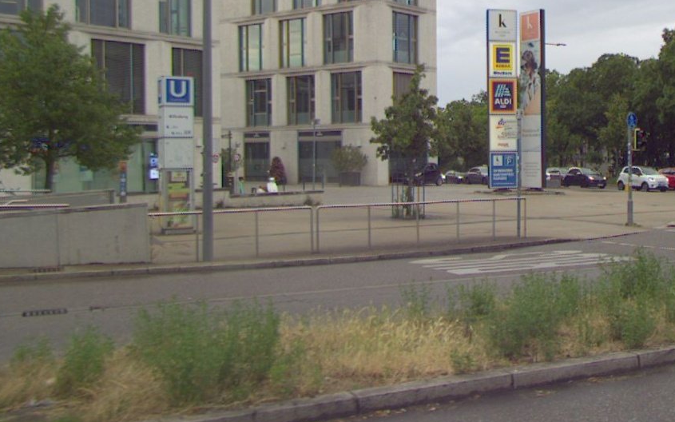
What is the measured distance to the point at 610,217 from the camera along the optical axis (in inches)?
879

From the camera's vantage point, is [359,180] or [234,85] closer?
[359,180]

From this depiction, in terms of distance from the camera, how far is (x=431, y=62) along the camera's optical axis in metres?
55.7

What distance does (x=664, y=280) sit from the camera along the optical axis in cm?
748

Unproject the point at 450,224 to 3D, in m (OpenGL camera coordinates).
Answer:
(2.87, -0.33, -19.79)

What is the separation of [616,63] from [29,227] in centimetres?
6635

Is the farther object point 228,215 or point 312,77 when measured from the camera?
point 312,77

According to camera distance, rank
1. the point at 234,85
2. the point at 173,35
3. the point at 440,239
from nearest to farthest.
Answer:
the point at 440,239
the point at 173,35
the point at 234,85

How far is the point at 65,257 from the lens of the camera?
13.9m

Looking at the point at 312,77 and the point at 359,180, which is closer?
the point at 359,180

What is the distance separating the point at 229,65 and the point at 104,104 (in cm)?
3293

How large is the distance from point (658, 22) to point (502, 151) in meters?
31.3

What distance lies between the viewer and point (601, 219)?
21.7 metres

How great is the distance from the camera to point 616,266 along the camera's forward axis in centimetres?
819

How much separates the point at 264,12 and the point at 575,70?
33.3 m

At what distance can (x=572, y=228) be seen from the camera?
62.1 feet

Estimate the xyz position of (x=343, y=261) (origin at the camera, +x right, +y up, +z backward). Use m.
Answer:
(0.13, -0.83, -13.75)

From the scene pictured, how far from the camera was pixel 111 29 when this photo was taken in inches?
1543

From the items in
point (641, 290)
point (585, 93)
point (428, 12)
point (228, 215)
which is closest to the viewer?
point (641, 290)

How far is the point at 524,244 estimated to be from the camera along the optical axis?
1584cm

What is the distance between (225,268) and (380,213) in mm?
11092

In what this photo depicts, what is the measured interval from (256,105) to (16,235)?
153ft

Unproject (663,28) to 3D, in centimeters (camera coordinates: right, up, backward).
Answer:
(2805, 1507, -6373)
